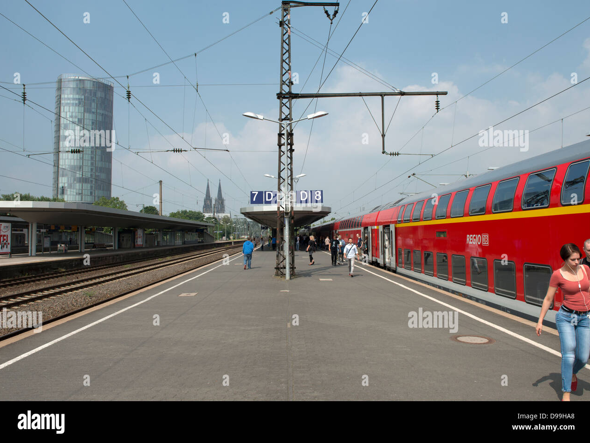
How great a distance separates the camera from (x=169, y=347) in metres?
7.47

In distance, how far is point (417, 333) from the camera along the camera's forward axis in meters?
8.38

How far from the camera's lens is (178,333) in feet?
28.4

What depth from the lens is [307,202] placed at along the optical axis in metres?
58.7

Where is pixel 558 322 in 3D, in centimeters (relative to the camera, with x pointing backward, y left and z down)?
(-498, -303, 116)

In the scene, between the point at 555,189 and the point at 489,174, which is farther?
the point at 489,174

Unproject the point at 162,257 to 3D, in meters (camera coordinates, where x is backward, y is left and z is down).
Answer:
(-43.91, 13.39, 3.62)

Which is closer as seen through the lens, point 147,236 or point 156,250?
point 156,250

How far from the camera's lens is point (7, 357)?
707 cm

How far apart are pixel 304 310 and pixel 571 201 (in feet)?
20.9

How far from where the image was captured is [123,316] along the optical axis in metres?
10.6

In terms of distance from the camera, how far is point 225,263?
29981 millimetres

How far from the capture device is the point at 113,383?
559 cm

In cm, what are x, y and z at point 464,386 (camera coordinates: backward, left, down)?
(-527, -206, 201)

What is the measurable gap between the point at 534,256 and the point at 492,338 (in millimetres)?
2284

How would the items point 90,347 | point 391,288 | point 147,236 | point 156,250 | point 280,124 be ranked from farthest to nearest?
point 147,236 → point 156,250 → point 280,124 → point 391,288 → point 90,347

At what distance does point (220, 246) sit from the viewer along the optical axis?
80.0 meters

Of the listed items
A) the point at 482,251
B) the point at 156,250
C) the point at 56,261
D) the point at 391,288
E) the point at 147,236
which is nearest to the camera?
the point at 482,251

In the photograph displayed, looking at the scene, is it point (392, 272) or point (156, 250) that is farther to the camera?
point (156, 250)

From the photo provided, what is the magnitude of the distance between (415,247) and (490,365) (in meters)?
12.2

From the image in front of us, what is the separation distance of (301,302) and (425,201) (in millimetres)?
7373

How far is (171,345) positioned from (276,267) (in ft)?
40.5

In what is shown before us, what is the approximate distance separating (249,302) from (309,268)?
1246 centimetres
